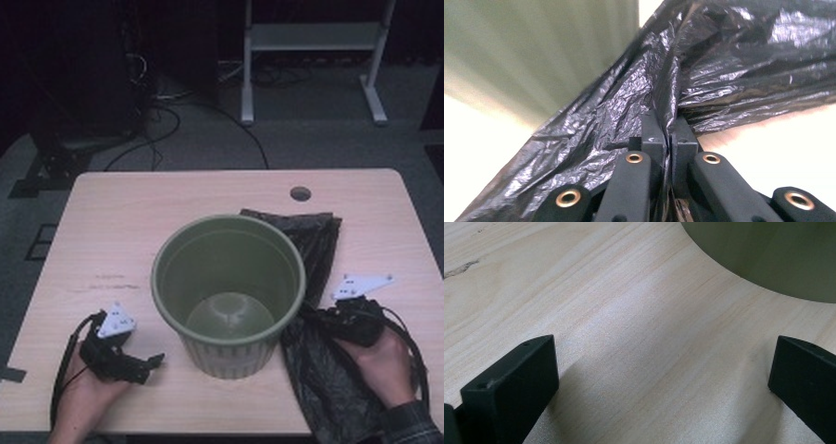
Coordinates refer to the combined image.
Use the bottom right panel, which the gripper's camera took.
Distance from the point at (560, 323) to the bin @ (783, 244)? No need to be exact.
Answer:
Approximately 11cm
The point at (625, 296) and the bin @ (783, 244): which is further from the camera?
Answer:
The point at (625, 296)
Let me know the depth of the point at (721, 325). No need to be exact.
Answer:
Approximately 11cm
